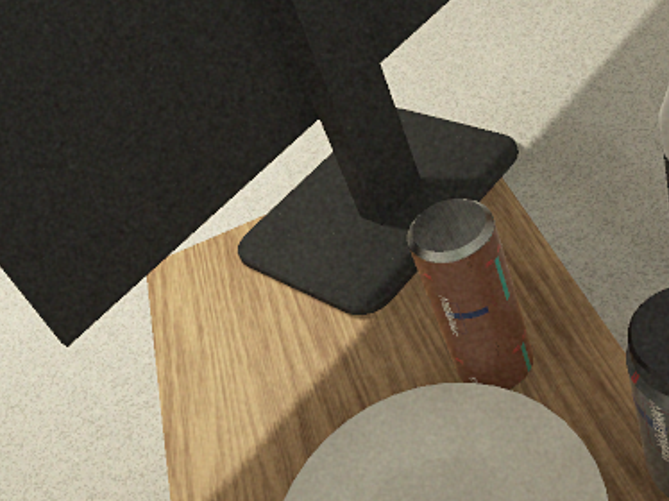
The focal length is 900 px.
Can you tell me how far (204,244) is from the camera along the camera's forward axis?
32.22 inches

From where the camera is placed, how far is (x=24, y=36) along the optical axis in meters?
0.512

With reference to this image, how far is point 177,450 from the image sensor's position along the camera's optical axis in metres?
0.657

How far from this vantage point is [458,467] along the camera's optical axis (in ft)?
1.852

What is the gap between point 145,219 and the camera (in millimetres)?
607

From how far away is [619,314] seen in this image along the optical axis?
2.004ft

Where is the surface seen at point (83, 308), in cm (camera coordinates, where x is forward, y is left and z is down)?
(59.5, 16.1, 3.7)

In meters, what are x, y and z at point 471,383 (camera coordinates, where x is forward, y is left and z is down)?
(0.583, -0.088, 0.086)

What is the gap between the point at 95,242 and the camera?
586 mm

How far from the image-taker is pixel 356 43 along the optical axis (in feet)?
2.162
